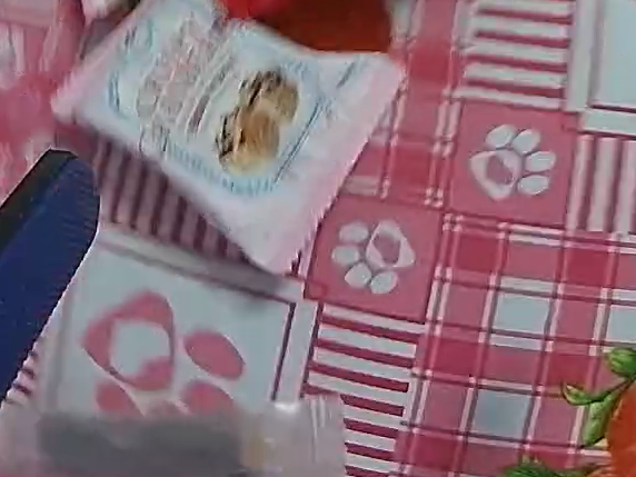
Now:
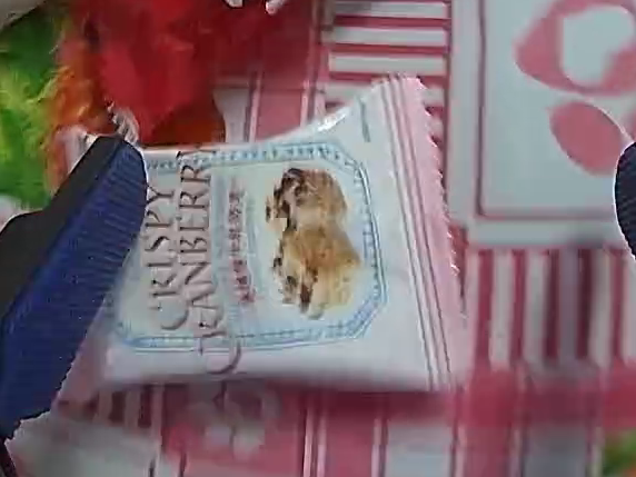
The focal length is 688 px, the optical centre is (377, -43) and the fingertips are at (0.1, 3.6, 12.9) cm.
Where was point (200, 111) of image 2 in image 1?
[371, 10]
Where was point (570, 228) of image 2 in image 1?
out of view
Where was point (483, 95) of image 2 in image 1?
[601, 12]
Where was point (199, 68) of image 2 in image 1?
out of view
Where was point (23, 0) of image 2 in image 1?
out of view
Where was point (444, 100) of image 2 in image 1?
[570, 13]
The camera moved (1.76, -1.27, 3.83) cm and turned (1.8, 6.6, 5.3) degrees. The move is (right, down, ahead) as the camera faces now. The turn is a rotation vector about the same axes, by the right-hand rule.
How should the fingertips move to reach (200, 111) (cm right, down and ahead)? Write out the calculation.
Match in image 1: (371, 10)
Lens distortion: too large to triangulate
Depth ≈ 14.2 cm
Right of the camera ≈ -3.8 cm
Down from the camera ≈ 3.3 cm
From the fingertips = (right, down, depth) − fingertips = (-3.8, 3.3, 14.2) − (0.1, 3.6, 12.9) = (-3.9, -0.3, 1.3) cm
If I closed now, would that point be between the fingertips? maybe
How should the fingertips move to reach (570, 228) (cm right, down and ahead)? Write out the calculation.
Match in image 1: out of view, so can't triangulate
Depth ≈ 12.5 cm
Right of the camera ≈ 3.8 cm
Down from the camera ≈ 5.4 cm
From the fingertips = (right, down, depth) − fingertips = (3.8, 5.4, 12.5) − (0.1, 3.6, 12.9) = (3.7, 1.8, -0.4) cm
If I closed now, would that point be between the fingertips? maybe
